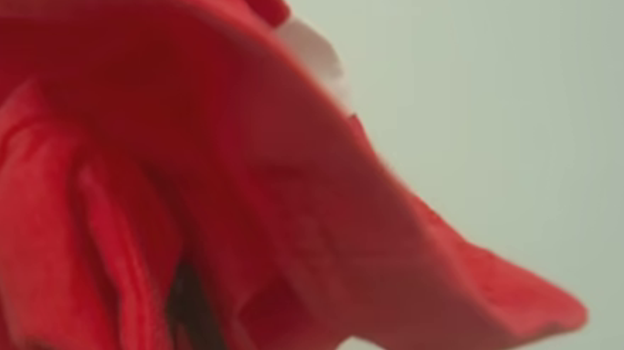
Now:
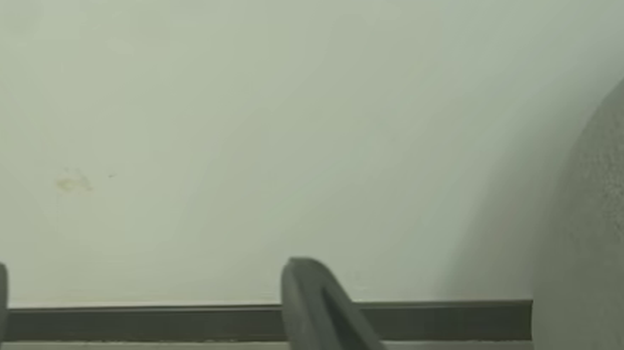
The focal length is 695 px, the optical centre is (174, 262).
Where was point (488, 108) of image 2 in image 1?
out of view
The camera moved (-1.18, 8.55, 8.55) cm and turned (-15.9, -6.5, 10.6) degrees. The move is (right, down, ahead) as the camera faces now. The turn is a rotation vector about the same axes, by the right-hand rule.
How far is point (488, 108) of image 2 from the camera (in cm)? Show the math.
Same point in image 1: out of view, so can't triangulate
Depth by eye ≈ 50.0 cm
